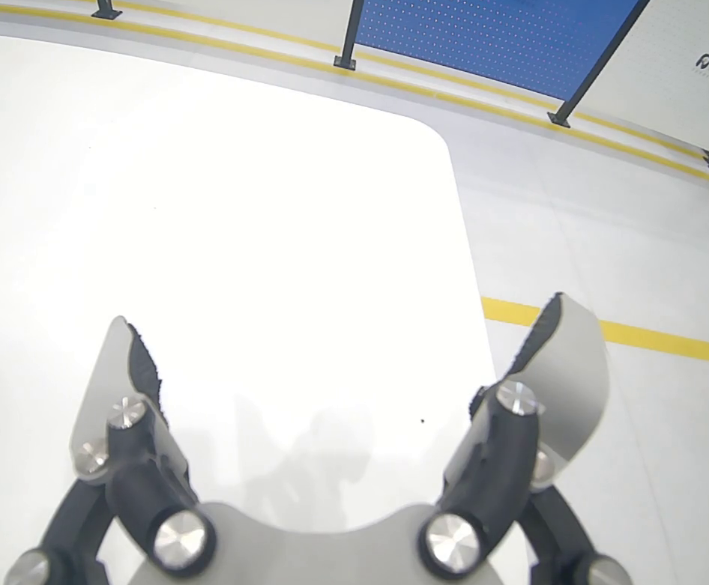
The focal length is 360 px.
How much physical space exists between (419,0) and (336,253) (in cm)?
237.3

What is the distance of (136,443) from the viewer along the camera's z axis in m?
0.071

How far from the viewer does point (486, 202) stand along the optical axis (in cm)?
171.2

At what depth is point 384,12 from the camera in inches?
81.47

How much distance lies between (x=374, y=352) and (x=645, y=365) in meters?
1.509

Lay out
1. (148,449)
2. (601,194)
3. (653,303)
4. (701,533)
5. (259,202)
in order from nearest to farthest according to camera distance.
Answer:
(148,449) → (259,202) → (701,533) → (653,303) → (601,194)

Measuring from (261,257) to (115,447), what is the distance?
0.688 feet

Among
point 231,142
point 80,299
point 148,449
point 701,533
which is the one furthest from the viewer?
point 701,533

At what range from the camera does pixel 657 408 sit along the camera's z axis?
4.010ft

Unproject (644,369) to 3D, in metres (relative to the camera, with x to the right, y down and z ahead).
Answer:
(1.031, 0.275, 1.311)

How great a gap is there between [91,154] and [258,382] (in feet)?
0.819

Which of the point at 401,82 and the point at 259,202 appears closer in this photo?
the point at 259,202

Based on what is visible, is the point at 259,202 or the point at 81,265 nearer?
the point at 81,265

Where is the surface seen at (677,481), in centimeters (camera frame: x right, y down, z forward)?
(98.0, 57.1, 108.2)

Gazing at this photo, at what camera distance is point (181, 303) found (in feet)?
0.760

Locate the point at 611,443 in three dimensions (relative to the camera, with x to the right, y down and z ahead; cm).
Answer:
(77.8, 45.8, 110.5)

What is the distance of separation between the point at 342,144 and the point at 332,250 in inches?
5.88

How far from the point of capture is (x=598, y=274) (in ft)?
5.190

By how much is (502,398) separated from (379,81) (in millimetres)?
2480

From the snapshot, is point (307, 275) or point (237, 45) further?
point (237, 45)

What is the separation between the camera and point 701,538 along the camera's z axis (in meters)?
0.994

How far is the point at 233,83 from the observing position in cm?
39.8

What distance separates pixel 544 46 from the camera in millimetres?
2140
